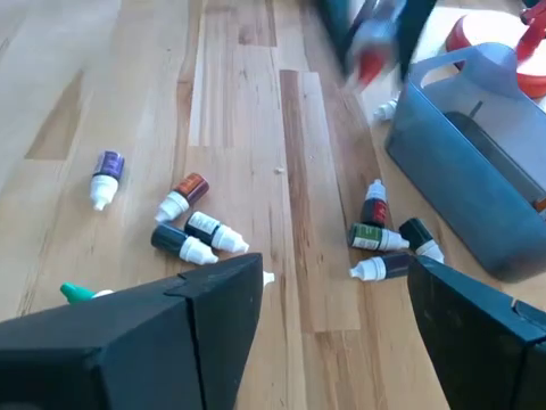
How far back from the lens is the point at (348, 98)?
Somewhere near 388 mm.
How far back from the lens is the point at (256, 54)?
Somewhere near 411 mm.
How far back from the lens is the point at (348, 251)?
Somewhere near 291 mm.
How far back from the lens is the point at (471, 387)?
Somewhere near 71 mm.
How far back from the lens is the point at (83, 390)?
Somewhere near 38 mm.
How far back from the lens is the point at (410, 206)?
Somewhere near 320 mm.
